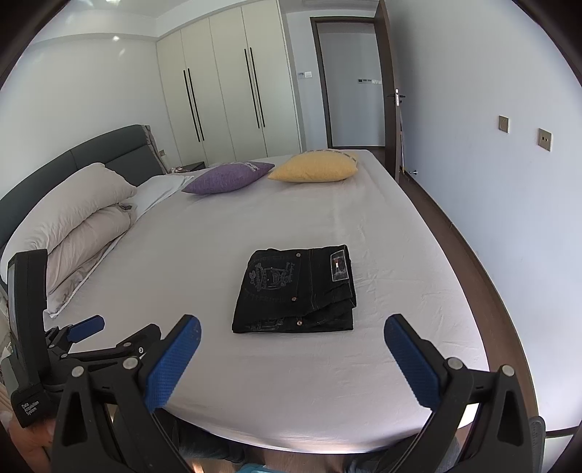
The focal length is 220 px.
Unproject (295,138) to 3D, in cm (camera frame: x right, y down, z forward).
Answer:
(4.2, -132.6, 230.6)

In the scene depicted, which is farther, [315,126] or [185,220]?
[315,126]

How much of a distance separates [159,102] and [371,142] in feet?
11.747

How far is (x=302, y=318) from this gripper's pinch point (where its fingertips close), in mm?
339

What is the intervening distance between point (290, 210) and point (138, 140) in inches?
73.39

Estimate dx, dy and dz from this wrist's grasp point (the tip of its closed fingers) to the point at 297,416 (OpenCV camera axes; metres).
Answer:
(0.008, 0.250, 0.189)

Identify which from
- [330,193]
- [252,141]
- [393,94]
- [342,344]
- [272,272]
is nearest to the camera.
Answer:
[342,344]

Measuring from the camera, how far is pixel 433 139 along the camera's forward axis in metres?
1.583

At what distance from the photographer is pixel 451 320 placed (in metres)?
0.390

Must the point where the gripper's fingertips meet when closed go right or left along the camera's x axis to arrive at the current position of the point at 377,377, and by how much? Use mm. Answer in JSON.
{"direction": "right", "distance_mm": 157}

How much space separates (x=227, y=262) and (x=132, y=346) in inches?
21.99

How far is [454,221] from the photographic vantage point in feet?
4.869

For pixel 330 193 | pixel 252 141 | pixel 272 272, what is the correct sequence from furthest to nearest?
pixel 252 141 → pixel 330 193 → pixel 272 272

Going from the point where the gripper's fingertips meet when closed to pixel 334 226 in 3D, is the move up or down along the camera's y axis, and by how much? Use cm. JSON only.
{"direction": "up", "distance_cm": 13.2}

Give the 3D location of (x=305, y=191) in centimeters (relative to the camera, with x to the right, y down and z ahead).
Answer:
(6.0, -28.5, 99.7)

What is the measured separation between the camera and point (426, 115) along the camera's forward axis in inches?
62.35

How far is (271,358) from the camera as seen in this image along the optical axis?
0.417 m

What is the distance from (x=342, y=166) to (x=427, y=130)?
5.054ft

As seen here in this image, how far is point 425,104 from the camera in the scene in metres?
1.538

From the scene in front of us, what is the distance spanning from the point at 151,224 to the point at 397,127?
2.388m

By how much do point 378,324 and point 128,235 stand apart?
1257mm

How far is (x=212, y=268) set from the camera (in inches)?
26.29

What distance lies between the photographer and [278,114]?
2137 millimetres

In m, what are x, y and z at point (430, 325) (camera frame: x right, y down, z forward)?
(0.298, 0.154, 0.397)

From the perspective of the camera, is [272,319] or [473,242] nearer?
[272,319]

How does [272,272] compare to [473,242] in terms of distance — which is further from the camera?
[473,242]

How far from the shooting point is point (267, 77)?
185.9cm
